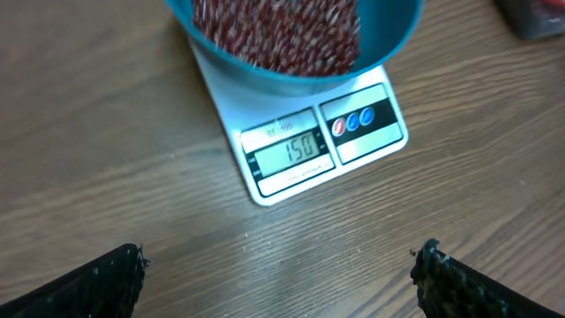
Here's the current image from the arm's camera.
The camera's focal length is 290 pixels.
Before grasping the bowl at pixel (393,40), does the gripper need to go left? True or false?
false

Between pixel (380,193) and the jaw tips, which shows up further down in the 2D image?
the jaw tips

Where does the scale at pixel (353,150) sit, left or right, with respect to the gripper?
right

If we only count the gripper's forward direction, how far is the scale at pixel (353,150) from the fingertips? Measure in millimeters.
roughly 155 mm

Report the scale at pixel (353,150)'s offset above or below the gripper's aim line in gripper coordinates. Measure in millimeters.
down: 29 mm

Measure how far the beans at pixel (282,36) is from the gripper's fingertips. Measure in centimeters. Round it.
roughly 17 cm

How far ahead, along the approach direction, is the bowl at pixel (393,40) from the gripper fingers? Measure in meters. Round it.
roughly 0.13 m

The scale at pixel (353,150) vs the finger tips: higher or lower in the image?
higher

